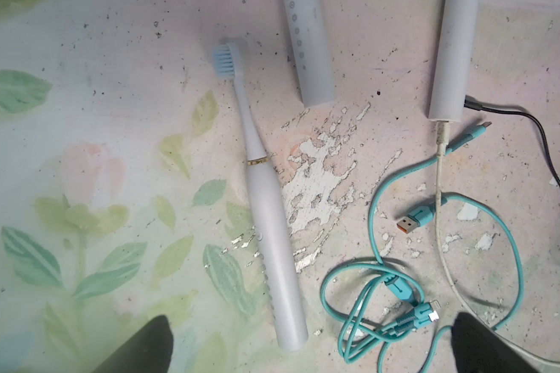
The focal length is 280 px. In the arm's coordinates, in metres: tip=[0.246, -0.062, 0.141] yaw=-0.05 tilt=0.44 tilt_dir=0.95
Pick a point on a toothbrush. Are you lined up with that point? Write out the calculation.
Toothbrush: pixel (270, 236)
Going straight down, the gripper lands at: (272, 216)
Offset right in the picture ≈ -0.002 m
Offset up in the picture ≈ -0.013 m
Picture right, in the arm's axes = (cos(yaw), sin(yaw)) = (cos(-0.05), sin(-0.05)) = (0.999, -0.050)
Picture up, in the arm's axes = (-sin(yaw), cos(yaw)) = (0.050, 0.999)
Move = offset right × picture right + offset up × picture up = -0.002 × (0.999, -0.050) + (-0.013) × (0.050, 0.999) = (-0.003, -0.013) m
Goal = tip + move = (0.246, -0.062) + (-0.003, -0.013) = (0.243, -0.075) m
Length of the move = √((-0.003)² + (-0.013)²) = 0.013 m
Lined up (within 0.02 m)? 0.013 < 0.02, so yes
